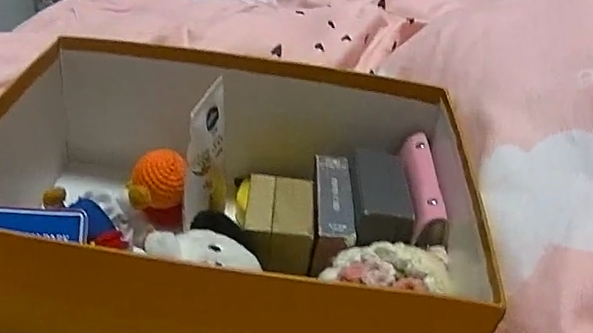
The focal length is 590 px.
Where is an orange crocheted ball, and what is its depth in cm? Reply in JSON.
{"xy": [154, 187], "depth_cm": 39.2}
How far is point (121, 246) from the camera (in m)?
0.344
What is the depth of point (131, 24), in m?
0.745
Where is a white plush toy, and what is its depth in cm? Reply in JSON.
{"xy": [202, 247], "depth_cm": 31.6}
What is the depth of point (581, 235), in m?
0.270
